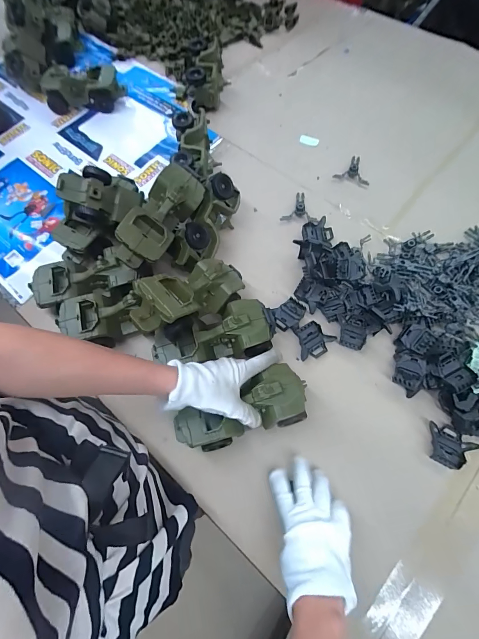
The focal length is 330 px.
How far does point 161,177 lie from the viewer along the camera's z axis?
1.753ft

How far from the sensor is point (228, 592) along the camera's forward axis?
106.2 cm

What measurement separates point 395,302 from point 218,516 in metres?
0.43

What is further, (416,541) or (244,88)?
(244,88)

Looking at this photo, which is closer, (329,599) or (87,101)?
(329,599)

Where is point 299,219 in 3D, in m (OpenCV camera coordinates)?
(0.119, -0.198, 0.646)

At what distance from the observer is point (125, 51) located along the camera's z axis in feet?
2.80

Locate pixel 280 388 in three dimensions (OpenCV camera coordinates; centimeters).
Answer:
(5.6, 9.4, 44.7)

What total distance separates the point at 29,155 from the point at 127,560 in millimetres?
833

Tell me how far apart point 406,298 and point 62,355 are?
1.675 feet

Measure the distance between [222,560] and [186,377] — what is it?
1030 mm

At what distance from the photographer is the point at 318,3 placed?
929 millimetres

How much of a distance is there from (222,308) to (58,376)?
265 millimetres

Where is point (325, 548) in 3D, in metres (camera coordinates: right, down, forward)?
(0.095, 0.254, 0.362)

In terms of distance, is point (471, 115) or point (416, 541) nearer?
point (416, 541)

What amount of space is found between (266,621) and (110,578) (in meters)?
1.01

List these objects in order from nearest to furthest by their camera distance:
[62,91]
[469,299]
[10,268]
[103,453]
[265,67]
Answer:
[103,453]
[469,299]
[10,268]
[62,91]
[265,67]

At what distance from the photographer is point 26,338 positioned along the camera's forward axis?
0.32 m

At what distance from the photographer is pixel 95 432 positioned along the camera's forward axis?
1.195ft

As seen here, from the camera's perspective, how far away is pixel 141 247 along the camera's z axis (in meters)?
0.51

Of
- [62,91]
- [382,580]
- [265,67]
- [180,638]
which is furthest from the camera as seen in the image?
[180,638]

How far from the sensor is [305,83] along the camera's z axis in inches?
31.45

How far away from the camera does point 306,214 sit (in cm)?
64.3
